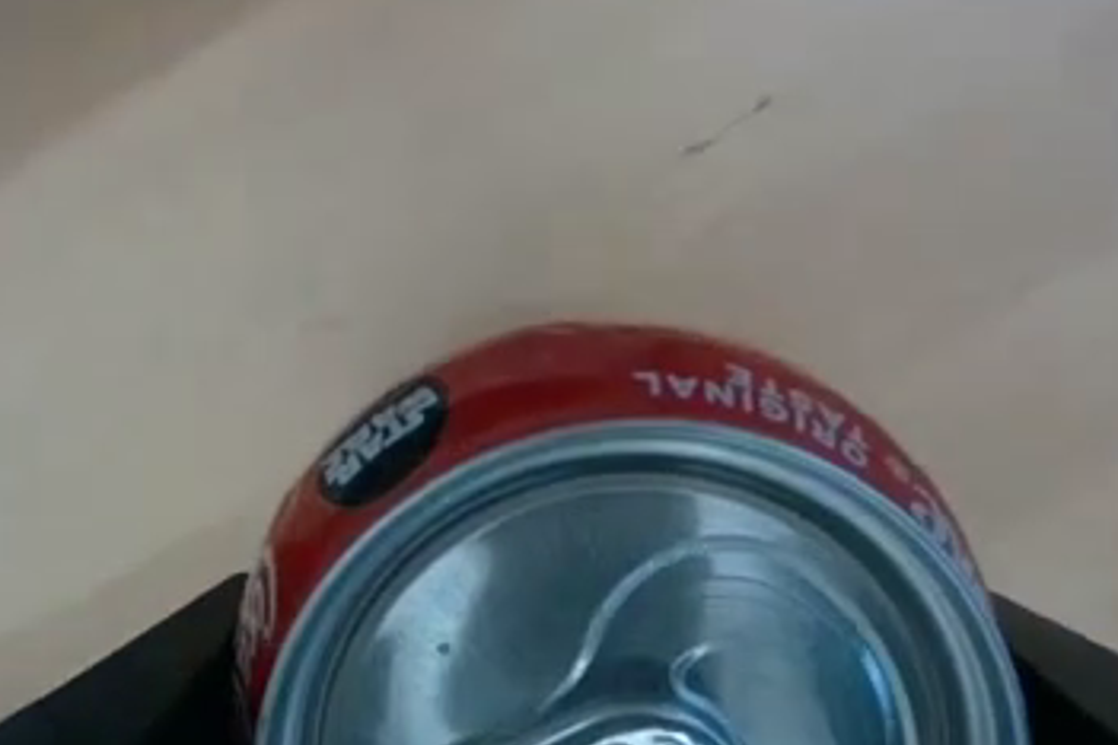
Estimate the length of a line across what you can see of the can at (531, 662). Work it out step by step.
Actual span: about 5.7 cm
Edges: (237, 662), (1008, 662)
Span in the image = 1008 - 237 = 771 px
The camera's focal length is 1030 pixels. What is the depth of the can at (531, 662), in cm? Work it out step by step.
Distance from the camera = focal length * actual span / span in the image = 1030 * 5.7 / 771 = 7.6 cm
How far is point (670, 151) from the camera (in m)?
0.227
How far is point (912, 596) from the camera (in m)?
0.075
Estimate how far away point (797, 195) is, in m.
0.227
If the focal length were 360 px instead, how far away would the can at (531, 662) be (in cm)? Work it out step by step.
Distance from the camera = focal length * actual span / span in the image = 360 * 5.7 / 771 = 2.7 cm
